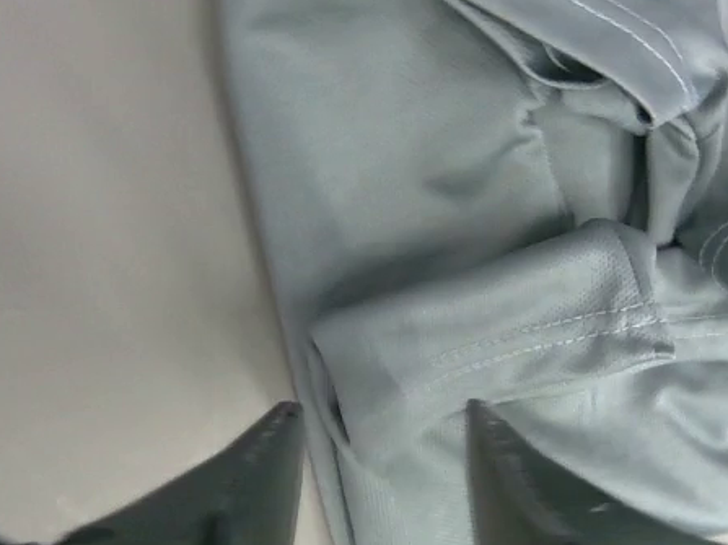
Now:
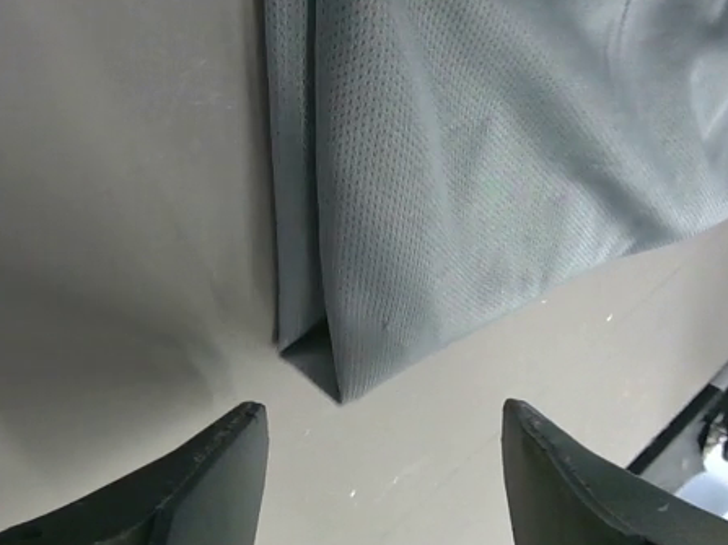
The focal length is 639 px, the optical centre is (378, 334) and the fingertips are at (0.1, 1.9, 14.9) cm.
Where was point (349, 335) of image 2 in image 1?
out of view
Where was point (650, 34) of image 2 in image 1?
[628, 398]
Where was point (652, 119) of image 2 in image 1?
[650, 454]
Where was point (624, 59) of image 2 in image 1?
[603, 424]
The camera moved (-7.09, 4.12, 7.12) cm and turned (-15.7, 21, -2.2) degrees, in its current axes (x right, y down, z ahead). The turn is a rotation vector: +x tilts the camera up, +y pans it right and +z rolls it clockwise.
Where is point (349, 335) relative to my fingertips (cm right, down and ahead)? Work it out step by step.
In image 1: out of view, so can't triangulate
Depth by eye ≈ 14.3 cm
Right of the camera = (x - centre x) × depth / focal length = (349 - 378) × 14.3 / 639 = -0.6 cm
Down from the camera = (y - centre y) × depth / focal length = (335 - 334) × 14.3 / 639 = 0.0 cm
From the fingertips = (right, down, depth) - fingertips = (-0.6, 0.0, 14.3) - (0.1, 1.9, 14.9) = (-0.7, -1.9, -0.6) cm
Between the fingers? maybe
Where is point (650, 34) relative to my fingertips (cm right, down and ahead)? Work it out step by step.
In image 1: (628, 398)
Lens distortion: small
Corrected for the turn = (628, 398) rotated by (15.7, -21, 2.2) degrees = (383, 226)
Parallax in x = 383 - 650 = -267 px
Pixels from centre = 383 - 378 = 5 px
Depth = (focal length × move right - pixels from centre × move ahead) / parallax = (639 × (-7.09) - 5 × 7.12) / (-267) = (-4530.51 - 35.6) / (-267) = -4566.11 / (-267) = 17.1 cm
Right of the camera = (x - centre x) × depth / focal length = (650 - 378) × 17.1 / 639 = 7.3 cm
Down from the camera = (y - centre y) × depth / focal length = (34 - 334) × 17.1 / 639 = -8.0 cm
From the fingertips = (right, down, depth) - fingertips = (7.3, -8.0, 17.1) - (0.1, 1.9, 14.9) = (7.2, -9.9, 2.2) cm
Between the fingers? no
